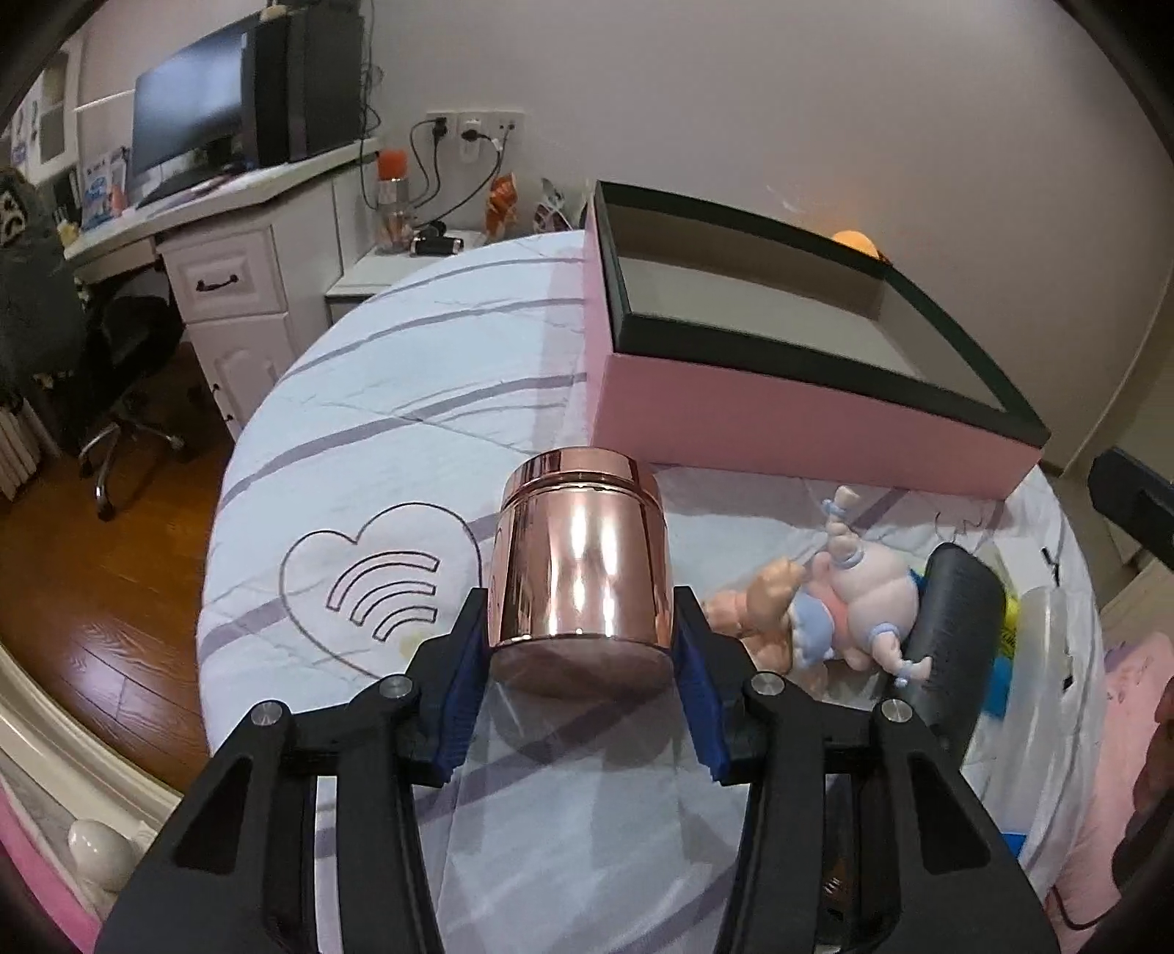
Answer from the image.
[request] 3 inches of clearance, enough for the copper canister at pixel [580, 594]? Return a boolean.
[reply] true
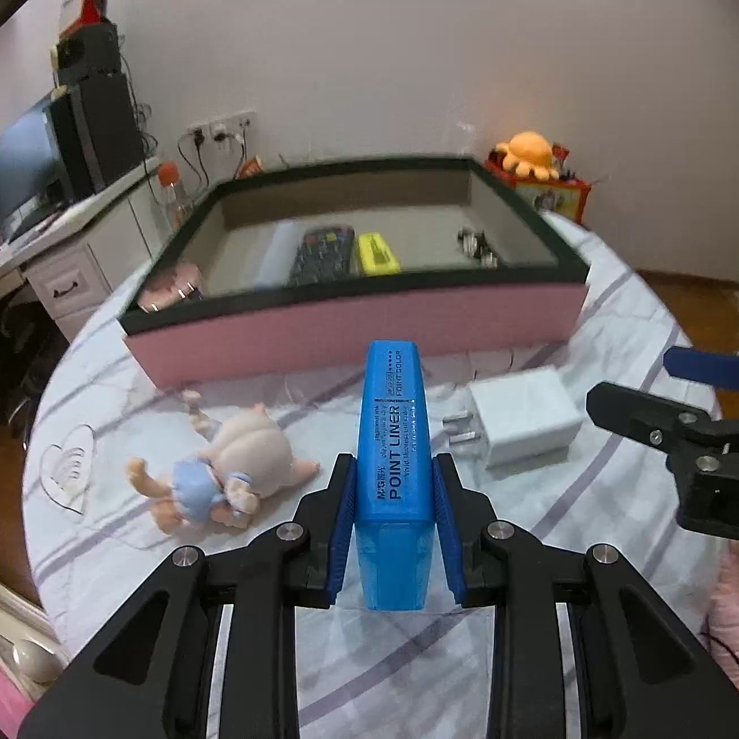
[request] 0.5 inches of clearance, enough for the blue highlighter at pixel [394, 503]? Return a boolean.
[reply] false
